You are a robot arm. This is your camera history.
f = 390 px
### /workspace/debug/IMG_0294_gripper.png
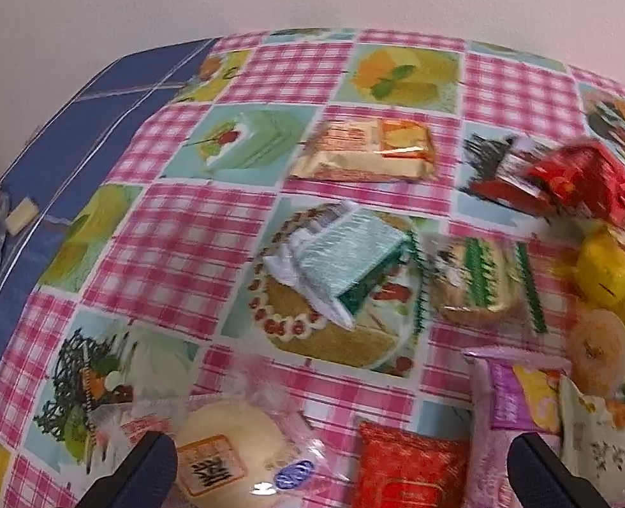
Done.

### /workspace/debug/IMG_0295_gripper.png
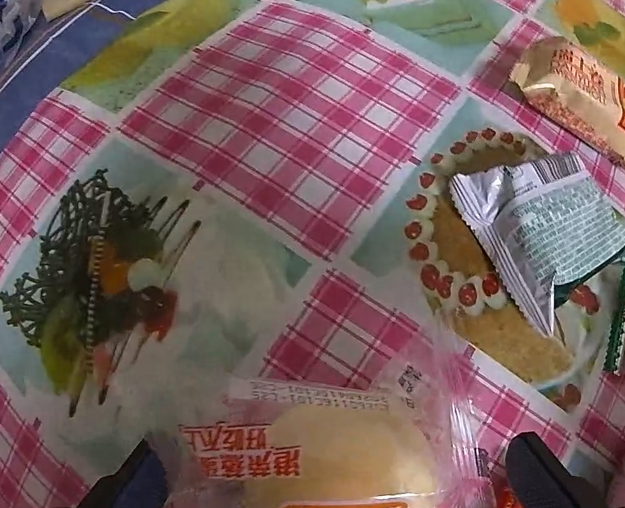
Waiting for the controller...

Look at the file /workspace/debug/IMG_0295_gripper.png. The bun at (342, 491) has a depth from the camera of 7.7 centimetres.
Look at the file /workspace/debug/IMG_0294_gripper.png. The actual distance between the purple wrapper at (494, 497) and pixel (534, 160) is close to 22.9 centimetres.
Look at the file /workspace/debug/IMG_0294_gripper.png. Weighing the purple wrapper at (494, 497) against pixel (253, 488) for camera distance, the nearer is the purple wrapper at (494, 497).
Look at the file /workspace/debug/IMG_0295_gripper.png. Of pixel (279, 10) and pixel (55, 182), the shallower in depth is pixel (55, 182).
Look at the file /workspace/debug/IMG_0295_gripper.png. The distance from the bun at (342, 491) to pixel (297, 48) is 19.6 centimetres.
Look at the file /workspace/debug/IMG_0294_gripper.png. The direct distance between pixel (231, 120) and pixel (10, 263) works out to 26.6 centimetres.
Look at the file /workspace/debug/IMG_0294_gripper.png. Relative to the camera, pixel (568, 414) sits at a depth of 14.0 centimetres.
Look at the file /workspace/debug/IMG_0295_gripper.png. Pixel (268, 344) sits 13.5 centimetres from the camera.
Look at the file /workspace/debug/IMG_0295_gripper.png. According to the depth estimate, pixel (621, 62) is 20.9 centimetres from the camera.
